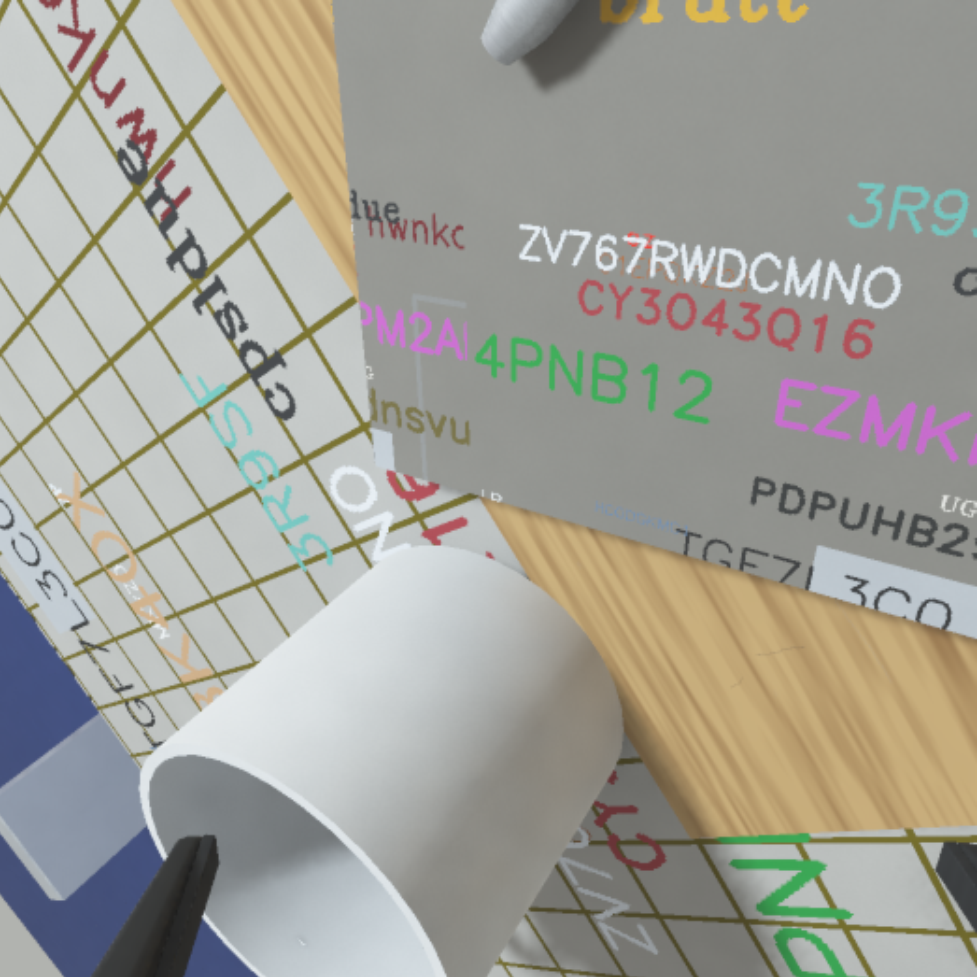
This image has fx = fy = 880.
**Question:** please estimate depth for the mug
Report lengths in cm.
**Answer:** approximately 17.8 cm

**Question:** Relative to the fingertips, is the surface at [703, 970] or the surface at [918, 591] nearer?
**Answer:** the surface at [918, 591]

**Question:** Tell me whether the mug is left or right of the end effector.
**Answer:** left

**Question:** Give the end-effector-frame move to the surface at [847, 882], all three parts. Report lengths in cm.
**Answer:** right 8.3 cm, down 9.8 cm and forward 8.9 cm

